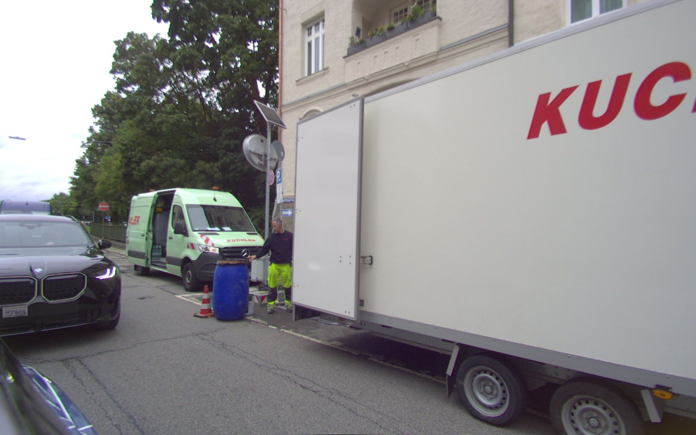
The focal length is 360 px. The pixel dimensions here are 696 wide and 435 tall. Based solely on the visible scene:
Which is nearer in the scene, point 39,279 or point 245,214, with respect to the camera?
point 39,279

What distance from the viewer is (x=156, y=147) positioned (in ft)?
83.8

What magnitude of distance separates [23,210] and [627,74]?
69.4 feet

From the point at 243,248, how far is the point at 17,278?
15.6ft

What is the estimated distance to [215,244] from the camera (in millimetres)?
8310

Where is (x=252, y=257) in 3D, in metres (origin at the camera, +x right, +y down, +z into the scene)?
(-1.96, 0.88, 7.86)

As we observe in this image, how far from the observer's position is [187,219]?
29.2 feet

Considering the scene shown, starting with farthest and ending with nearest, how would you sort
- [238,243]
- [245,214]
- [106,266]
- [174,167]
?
[174,167]
[245,214]
[238,243]
[106,266]

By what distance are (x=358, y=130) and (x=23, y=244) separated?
7.11m

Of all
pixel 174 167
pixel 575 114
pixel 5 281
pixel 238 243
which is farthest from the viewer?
pixel 174 167

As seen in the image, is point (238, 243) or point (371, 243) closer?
point (371, 243)

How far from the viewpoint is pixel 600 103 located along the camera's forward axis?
7.75 feet

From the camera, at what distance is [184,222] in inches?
349

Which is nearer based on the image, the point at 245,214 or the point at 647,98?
the point at 647,98

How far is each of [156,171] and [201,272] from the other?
17.2m

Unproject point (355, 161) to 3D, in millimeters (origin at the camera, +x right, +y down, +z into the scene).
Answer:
(126, -541, 3692)

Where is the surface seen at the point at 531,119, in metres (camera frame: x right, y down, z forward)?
(1.38, -0.69, 2.64)

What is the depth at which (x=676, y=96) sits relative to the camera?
2099 millimetres

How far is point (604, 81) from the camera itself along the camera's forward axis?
7.70 feet

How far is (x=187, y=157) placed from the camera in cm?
2533

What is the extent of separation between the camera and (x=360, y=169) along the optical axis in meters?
3.65

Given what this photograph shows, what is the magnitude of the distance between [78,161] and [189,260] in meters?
81.9

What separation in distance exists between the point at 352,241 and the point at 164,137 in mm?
23769
